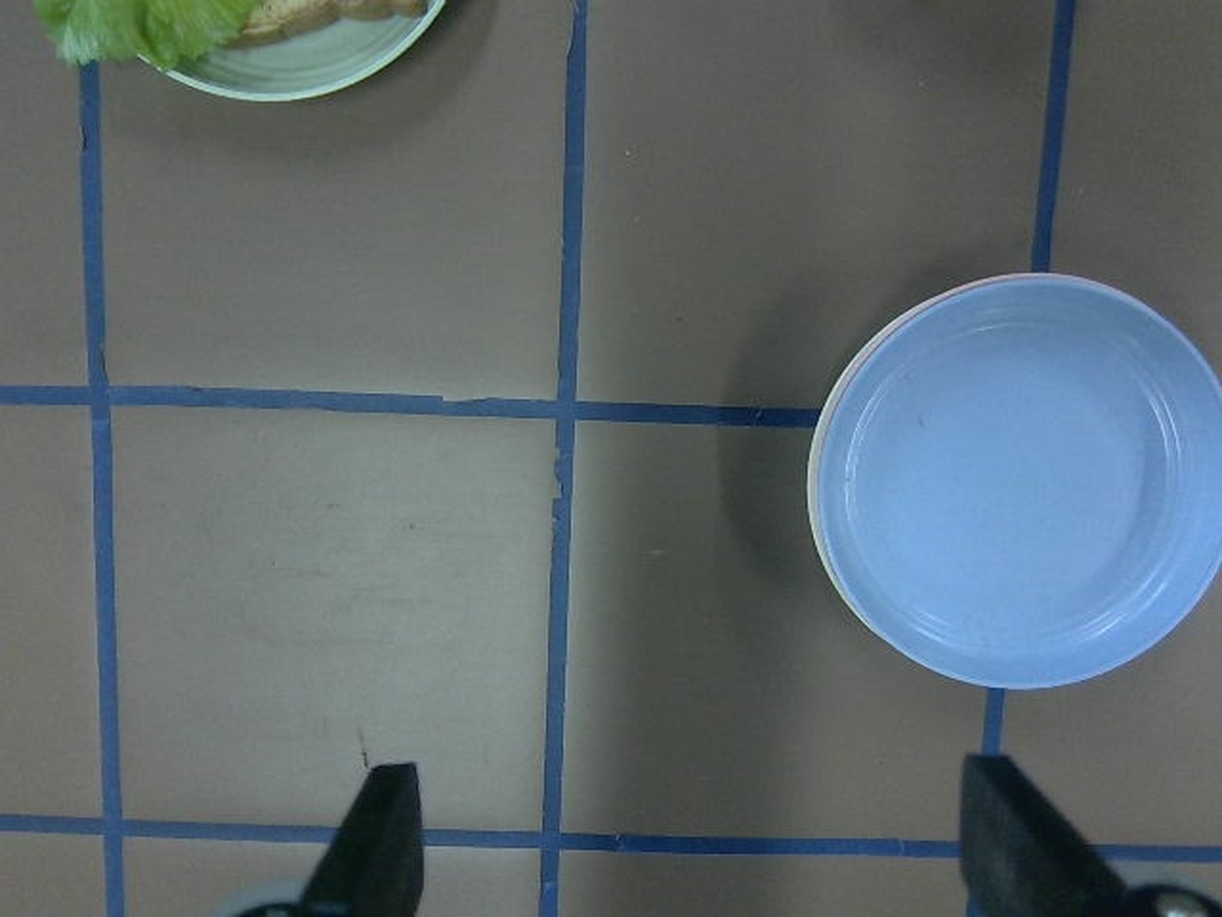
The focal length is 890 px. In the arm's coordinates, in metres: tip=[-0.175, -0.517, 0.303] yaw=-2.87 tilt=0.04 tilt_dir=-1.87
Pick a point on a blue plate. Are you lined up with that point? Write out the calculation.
Blue plate: pixel (1016, 453)
Spot straight below the gripper: (631, 524)
Error right in the image: about 0.201 m
Error up in the image: about 0.034 m
Image right, in the arm's axes = (cos(yaw), sin(yaw)) = (cos(-2.87), sin(-2.87)) = (-0.963, -0.268)
Image up, in the arm's axes = (-sin(yaw), cos(yaw)) = (0.268, -0.963)
Move = error right * image right + error up * image up = 0.201 * (-0.963, -0.268) + 0.034 * (0.268, -0.963) = (-0.184, -0.087) m
Target = tip + move = (-0.175, -0.517) + (-0.184, -0.087) = (-0.359, -0.604) m
Distance to move = sqrt((-0.184)^2 + (-0.087)^2) = 0.204 m
Lined up (within 0.02 m)? 0.204 >= 0.02, so no
